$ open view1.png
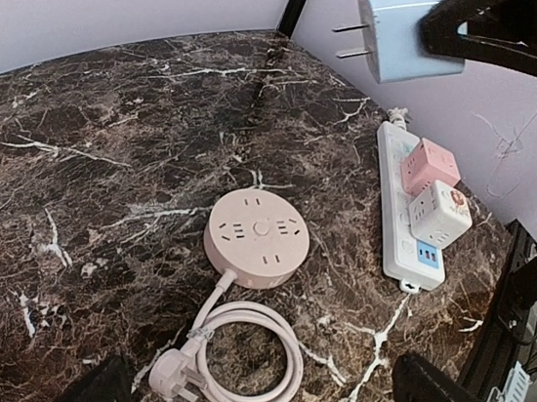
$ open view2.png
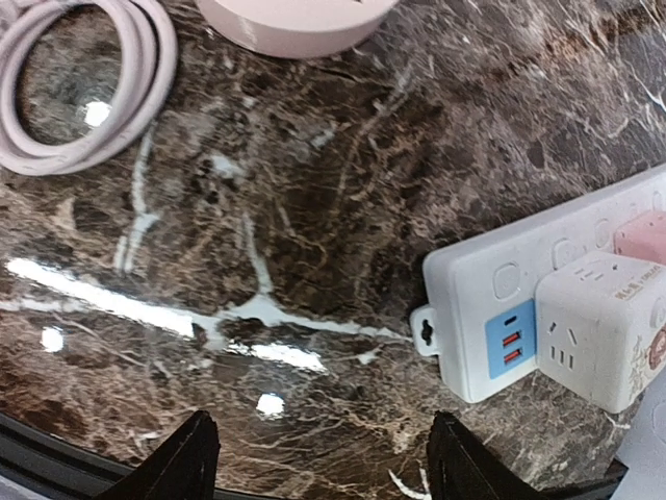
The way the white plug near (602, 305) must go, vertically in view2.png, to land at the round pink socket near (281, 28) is up.
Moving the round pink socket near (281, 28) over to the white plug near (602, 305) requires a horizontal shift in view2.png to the right.
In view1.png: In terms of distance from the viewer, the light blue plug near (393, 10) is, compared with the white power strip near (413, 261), closer.
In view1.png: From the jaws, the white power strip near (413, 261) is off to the right as seen in the photo.
